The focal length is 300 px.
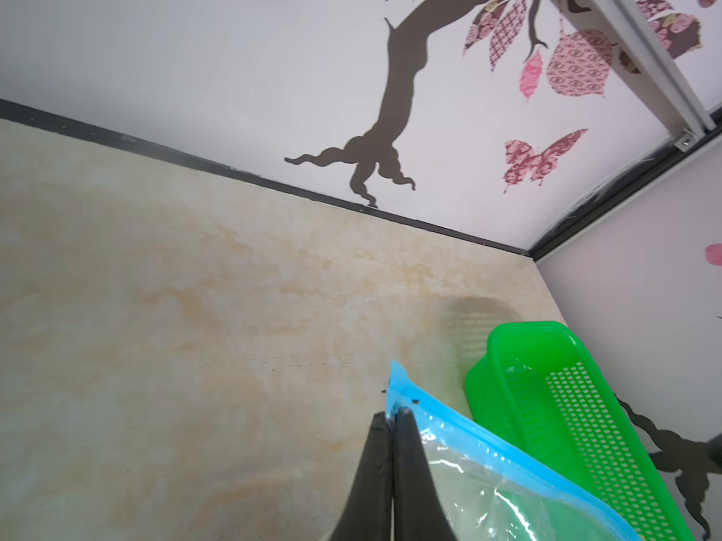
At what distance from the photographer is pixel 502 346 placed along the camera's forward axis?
0.444m

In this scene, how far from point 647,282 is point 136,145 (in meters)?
0.975

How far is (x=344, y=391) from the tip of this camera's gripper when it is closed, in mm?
288

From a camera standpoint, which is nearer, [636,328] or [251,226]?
[251,226]

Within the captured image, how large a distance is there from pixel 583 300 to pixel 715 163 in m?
0.366

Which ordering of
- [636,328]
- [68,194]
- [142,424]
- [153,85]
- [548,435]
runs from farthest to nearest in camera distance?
[636,328], [548,435], [153,85], [68,194], [142,424]

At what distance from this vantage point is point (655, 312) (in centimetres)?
60.2

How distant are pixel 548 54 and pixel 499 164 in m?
0.198

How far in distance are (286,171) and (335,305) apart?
0.230 meters

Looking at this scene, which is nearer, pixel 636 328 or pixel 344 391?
pixel 344 391

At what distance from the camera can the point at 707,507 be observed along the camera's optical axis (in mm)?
521

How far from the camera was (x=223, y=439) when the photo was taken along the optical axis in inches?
11.63

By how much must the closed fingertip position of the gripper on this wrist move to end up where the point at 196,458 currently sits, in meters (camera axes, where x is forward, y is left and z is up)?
(0.185, 0.148, -0.103)

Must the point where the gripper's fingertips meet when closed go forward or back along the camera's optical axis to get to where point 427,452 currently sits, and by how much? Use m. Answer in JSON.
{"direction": "forward", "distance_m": 0.020}

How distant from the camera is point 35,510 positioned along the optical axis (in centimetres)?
23.3

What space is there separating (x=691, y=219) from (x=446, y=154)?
1.777ft

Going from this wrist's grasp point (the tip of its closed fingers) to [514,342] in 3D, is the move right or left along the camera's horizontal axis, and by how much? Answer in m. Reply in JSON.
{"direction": "right", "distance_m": 0.234}

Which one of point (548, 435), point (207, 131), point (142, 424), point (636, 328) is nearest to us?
point (142, 424)

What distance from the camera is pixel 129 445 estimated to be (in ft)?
0.876

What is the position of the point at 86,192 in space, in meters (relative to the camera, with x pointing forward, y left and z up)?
(0.350, 0.290, 0.079)

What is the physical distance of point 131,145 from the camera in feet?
1.364

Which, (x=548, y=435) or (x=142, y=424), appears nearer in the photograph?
(x=142, y=424)

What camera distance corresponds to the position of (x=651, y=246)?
0.617m

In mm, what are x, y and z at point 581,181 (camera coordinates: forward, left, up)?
(672, -535, 202)

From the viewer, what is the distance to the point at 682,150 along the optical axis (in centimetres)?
56.7

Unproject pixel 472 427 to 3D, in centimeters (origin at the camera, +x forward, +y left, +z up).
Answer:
(12.1, -4.6, -5.9)

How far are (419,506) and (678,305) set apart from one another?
0.831 m
